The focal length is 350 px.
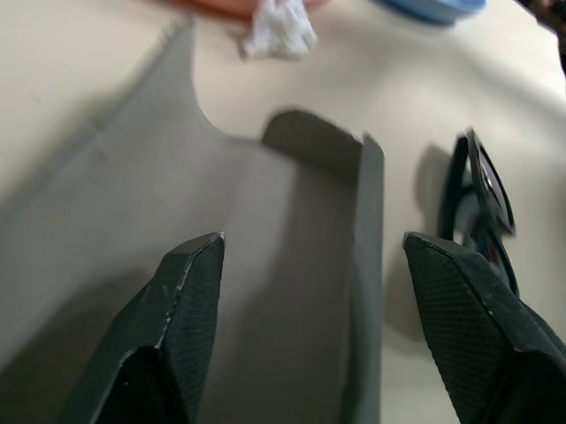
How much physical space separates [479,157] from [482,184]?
0.03 meters

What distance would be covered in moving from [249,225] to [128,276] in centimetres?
5.1

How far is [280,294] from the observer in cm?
12.4

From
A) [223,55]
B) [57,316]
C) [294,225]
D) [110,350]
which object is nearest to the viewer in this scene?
[110,350]

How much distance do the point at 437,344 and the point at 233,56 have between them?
0.20 meters

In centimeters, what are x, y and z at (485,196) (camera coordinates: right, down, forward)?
(10.4, -0.9, 17.9)

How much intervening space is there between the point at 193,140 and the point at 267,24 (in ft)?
0.35

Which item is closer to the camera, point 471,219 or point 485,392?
point 485,392

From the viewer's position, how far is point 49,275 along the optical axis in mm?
102

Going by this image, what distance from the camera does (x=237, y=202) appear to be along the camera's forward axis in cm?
15.0

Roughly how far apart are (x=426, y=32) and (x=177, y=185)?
338 millimetres

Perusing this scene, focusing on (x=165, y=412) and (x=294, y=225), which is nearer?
(x=165, y=412)

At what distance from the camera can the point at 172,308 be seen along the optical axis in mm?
63

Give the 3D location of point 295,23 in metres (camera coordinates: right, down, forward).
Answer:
(0.008, -0.123, 0.222)

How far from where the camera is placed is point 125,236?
0.12m

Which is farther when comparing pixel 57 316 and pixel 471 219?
pixel 471 219

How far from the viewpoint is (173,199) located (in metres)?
0.14

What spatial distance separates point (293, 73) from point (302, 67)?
0.041ft

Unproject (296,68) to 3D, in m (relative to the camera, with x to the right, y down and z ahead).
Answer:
(0.009, -0.100, 0.237)

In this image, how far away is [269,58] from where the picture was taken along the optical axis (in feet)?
0.77

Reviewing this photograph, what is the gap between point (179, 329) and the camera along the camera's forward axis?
2.51 inches

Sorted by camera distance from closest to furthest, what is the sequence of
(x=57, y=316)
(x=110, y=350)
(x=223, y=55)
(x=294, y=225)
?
(x=110, y=350)
(x=57, y=316)
(x=294, y=225)
(x=223, y=55)

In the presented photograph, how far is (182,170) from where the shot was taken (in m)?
0.15
